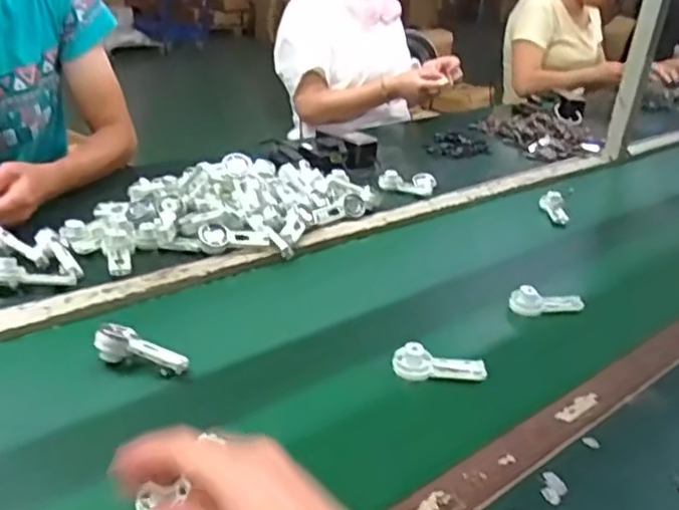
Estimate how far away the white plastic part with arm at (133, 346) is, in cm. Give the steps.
Edges: (93, 339), (189, 360)
True size ≈ 9.6 cm
Size in the image = √((189 - 93)² + (360 - 339)²) = 98 px
Focal length ≈ 670 px
Depth = focal length · true size / size in the image = 670 · 9.6 / 98 = 65.6 cm
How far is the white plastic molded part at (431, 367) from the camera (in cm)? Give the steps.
Edges: (391, 361), (484, 361)
True size ≈ 9.5 cm
Size in the image = 484 - 391 = 93 px
Depth = focal length · true size / size in the image = 670 · 9.5 / 93 = 68.4 cm
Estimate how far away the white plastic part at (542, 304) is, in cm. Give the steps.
Edges: (508, 300), (583, 301)
True size ≈ 9.2 cm
Size in the image = √((583 - 508)² + (301 - 300)²) = 75 px
Depth = focal length · true size / size in the image = 670 · 9.2 / 75 = 82.2 cm
